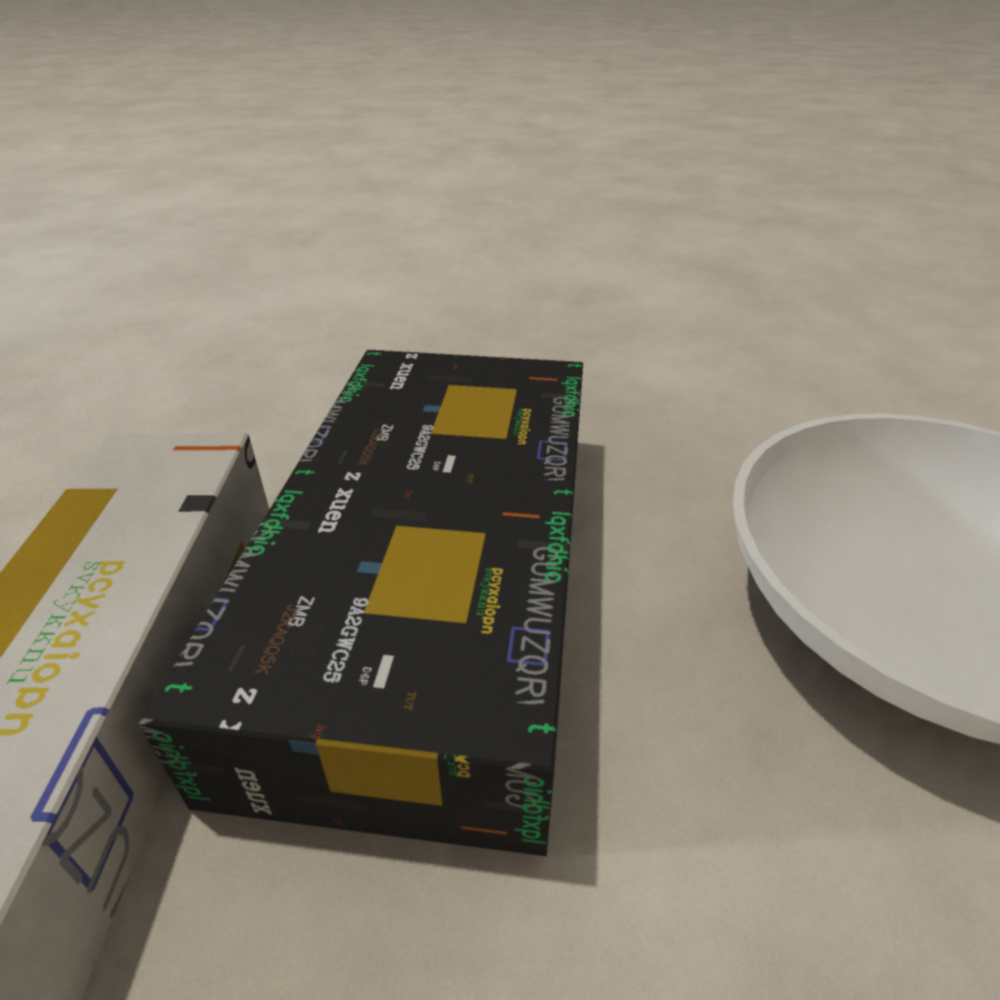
Relative to the camera, the box at (395, 616) sits at a depth of 16.6 centimetres.
From the look of it, point (215, 208) is 55.3 centimetres from the camera.
The camera is separated from point (93, 192) by 58.9 centimetres.
From the camera's viewpoint, the closer of point (838, 605) and point (2, 578) is point (2, 578).
Along the camera's viewing axis, point (916, 573) is 22.5 centimetres out.
Seen from the camera, point (145, 140) lies at a depth of 74.7 centimetres.
